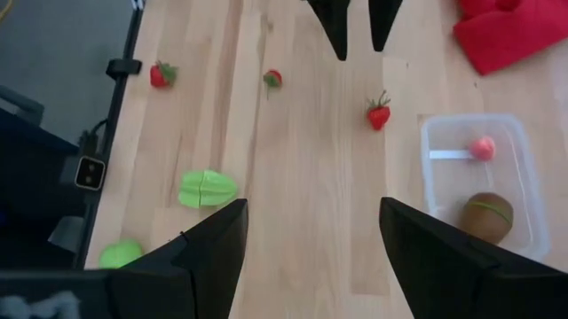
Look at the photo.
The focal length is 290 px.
(1) Which of the strawberry located at (x=162, y=71) or the brown oval fruit located at (x=485, y=222) does not have the other one to its left, from the camera's view?
[A] the brown oval fruit
[B] the strawberry
Solution: [B] the strawberry
(2) Suppose the brown oval fruit located at (x=485, y=222) and the strawberry located at (x=162, y=71) switched positions. On which side of the brown oval fruit located at (x=485, y=222) would the strawberry located at (x=162, y=71) then be, left or right?
[A] right
[B] left
Solution: [A] right
